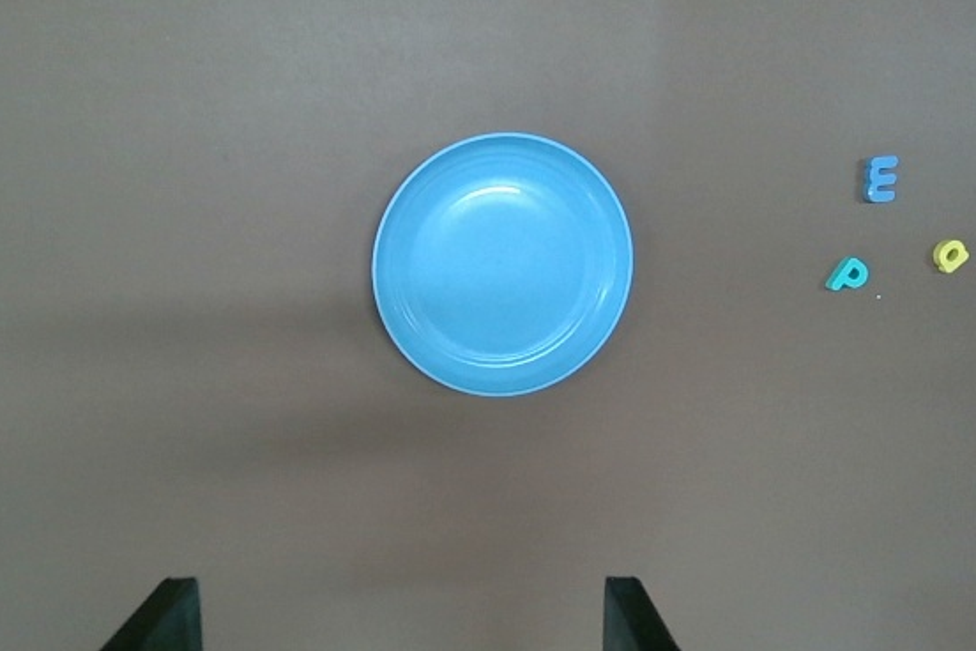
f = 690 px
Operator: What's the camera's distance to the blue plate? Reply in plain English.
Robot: About 52.9 centimeters.
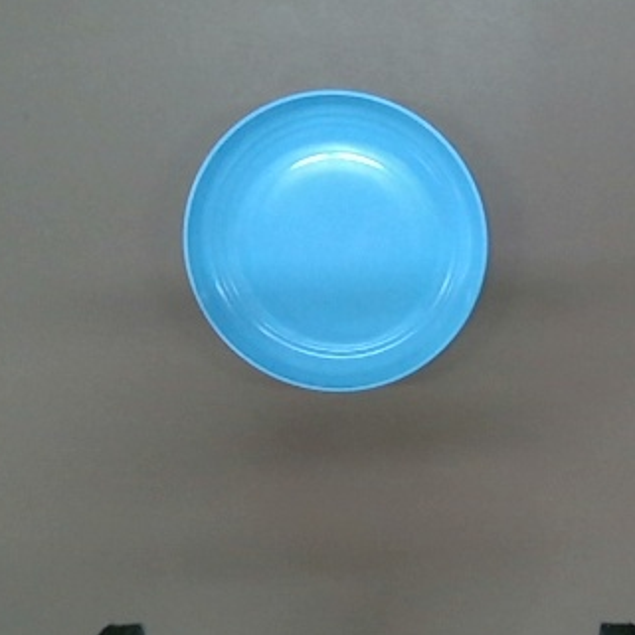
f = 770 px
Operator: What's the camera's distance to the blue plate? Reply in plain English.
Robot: About 51.7 centimeters.
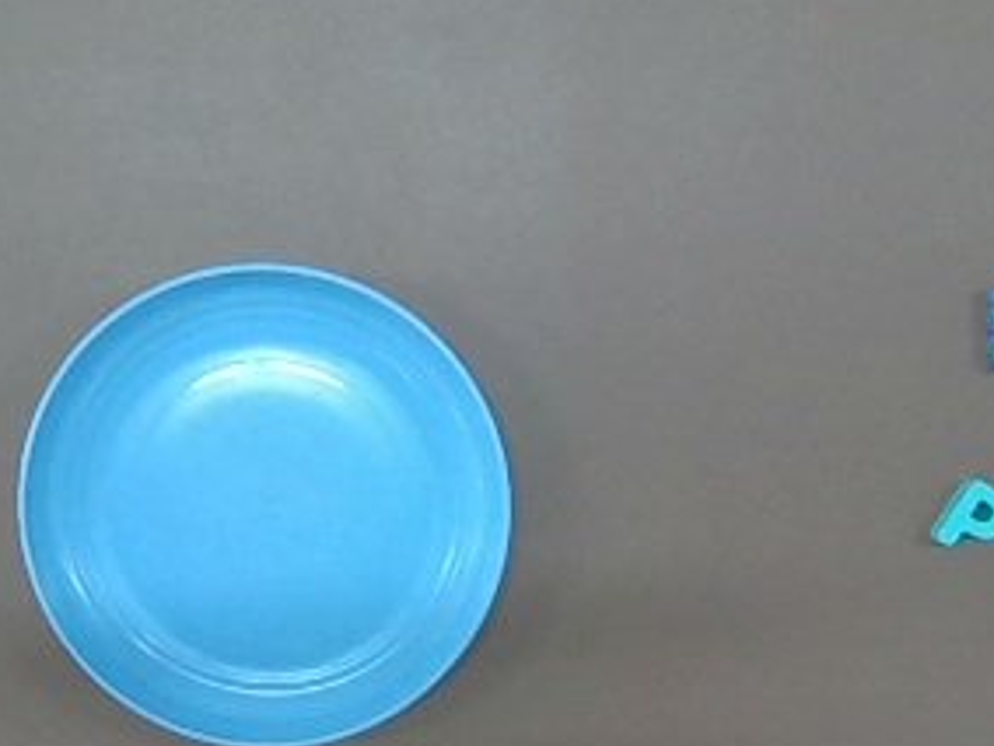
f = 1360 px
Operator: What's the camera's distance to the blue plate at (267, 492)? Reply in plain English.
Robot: About 56.6 centimeters.
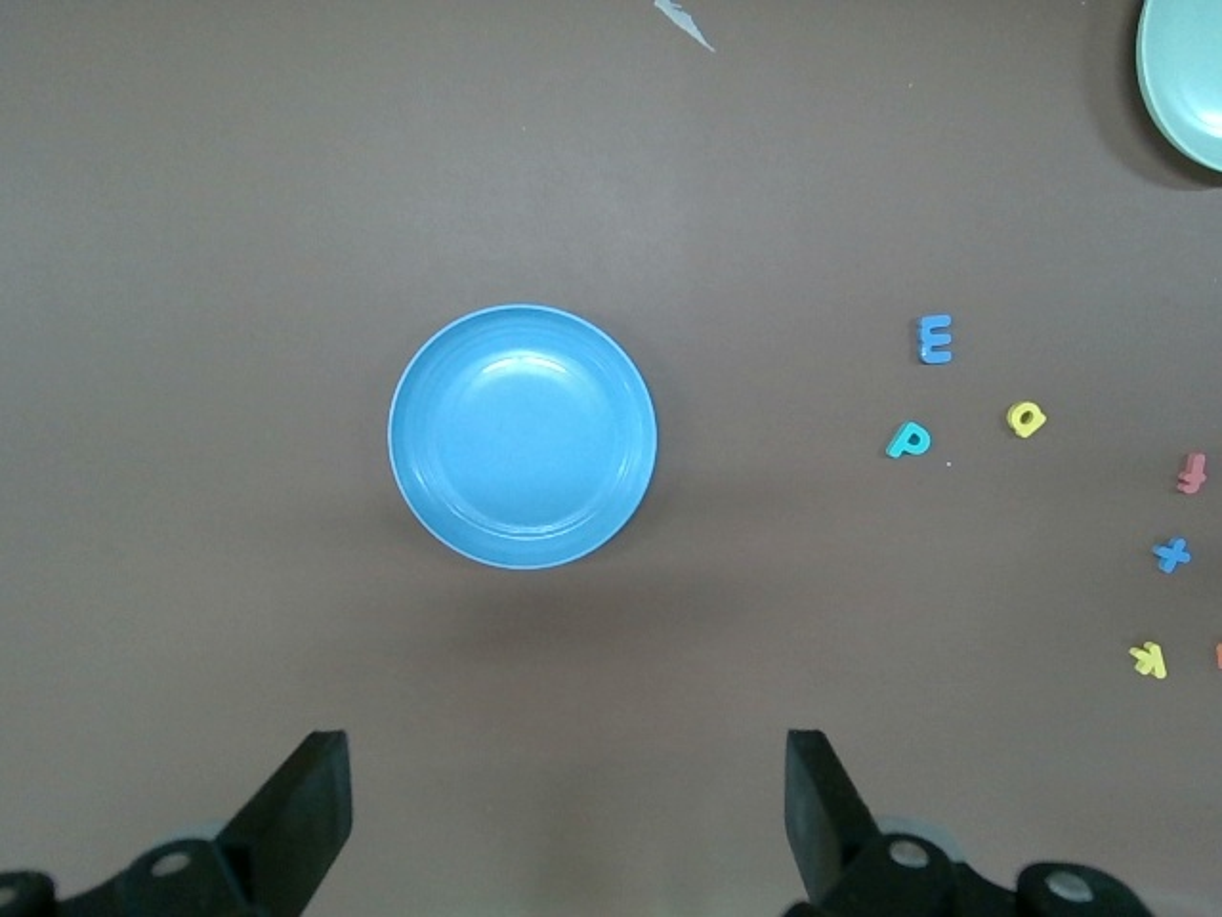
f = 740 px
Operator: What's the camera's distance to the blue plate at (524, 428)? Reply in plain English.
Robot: About 56.6 centimeters.
